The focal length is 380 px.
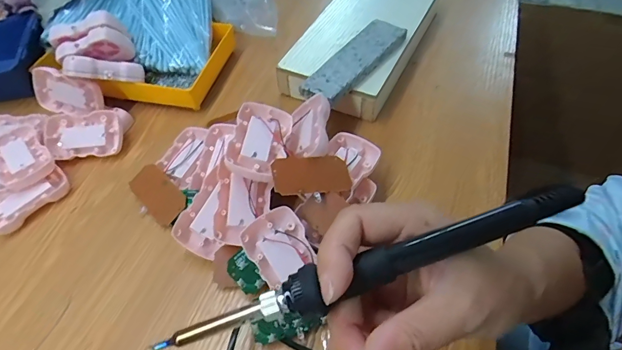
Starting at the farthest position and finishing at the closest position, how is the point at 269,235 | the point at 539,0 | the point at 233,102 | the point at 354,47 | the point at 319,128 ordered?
the point at 539,0 > the point at 233,102 > the point at 354,47 > the point at 319,128 > the point at 269,235

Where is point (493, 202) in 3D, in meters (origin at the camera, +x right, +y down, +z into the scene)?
(0.188, 0.029, 0.396)

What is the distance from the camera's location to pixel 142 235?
393 mm

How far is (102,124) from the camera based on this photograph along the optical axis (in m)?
0.461

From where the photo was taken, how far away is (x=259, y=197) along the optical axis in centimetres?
37.5

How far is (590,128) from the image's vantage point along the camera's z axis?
1.155 meters

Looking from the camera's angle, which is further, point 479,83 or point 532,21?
point 532,21

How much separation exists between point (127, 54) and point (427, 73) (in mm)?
396

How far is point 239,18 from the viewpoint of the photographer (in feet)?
1.888

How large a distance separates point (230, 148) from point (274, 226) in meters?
0.083

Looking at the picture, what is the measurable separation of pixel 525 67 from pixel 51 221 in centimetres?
115.3

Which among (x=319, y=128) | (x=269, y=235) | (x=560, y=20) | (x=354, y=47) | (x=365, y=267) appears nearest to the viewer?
(x=365, y=267)

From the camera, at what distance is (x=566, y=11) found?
917 millimetres

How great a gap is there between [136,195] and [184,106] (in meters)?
0.140

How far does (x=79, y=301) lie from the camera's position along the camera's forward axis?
1.183 feet

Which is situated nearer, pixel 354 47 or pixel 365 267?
pixel 365 267

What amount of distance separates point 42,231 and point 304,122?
0.297 meters

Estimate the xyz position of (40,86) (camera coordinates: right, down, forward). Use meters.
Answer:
(-0.338, -0.111, 0.480)

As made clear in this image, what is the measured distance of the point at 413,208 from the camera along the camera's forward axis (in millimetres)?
187

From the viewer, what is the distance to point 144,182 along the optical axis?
414mm

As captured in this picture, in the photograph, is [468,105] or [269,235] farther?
[468,105]

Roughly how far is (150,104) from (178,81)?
0.048m

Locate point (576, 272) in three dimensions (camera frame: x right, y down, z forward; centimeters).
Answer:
(17.9, 6.6, 26.0)
